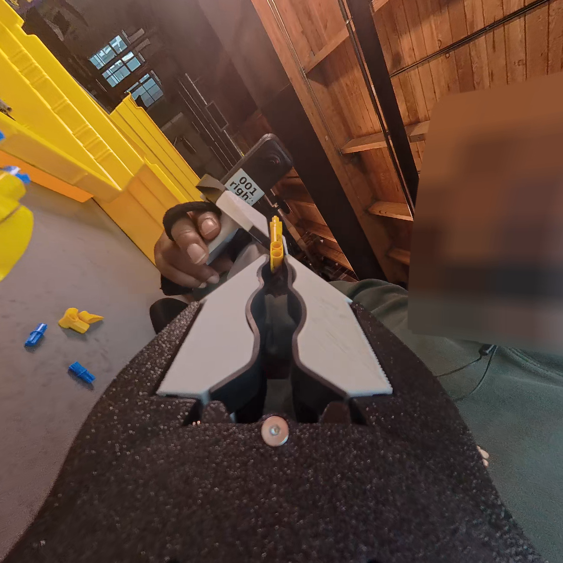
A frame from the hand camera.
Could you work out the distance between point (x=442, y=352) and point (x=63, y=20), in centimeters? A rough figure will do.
481
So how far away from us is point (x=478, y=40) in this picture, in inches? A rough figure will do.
77
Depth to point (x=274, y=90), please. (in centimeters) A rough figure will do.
336
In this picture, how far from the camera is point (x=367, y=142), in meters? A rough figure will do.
3.40
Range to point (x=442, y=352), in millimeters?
247
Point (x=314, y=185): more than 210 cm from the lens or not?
Yes
